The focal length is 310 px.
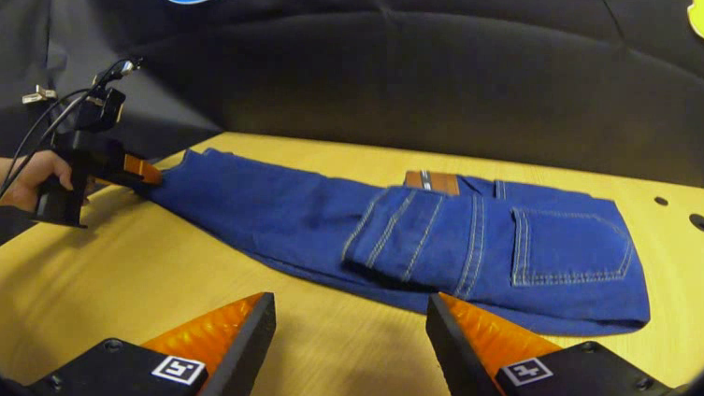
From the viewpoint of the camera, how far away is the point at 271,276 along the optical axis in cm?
27.4

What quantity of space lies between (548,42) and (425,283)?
13.86 inches

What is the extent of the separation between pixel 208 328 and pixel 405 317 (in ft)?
0.530

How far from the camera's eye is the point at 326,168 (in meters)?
0.476

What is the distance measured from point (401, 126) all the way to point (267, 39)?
277mm

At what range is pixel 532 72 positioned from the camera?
313 millimetres

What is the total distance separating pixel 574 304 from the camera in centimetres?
17.2

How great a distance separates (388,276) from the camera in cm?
24.4

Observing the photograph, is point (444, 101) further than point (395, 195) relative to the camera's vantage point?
Yes

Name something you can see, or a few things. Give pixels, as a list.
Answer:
- table [323,390]

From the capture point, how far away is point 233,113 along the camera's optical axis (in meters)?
0.599

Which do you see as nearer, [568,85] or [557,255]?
[557,255]

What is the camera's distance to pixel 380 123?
490 mm

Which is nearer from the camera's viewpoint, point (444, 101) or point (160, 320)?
point (160, 320)

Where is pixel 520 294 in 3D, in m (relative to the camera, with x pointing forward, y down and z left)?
(0.195, 0.087, -0.129)

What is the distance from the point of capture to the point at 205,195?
0.395 meters

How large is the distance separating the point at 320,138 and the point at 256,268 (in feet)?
1.173

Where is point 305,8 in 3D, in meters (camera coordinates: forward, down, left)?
(0.349, -0.307, 0.066)
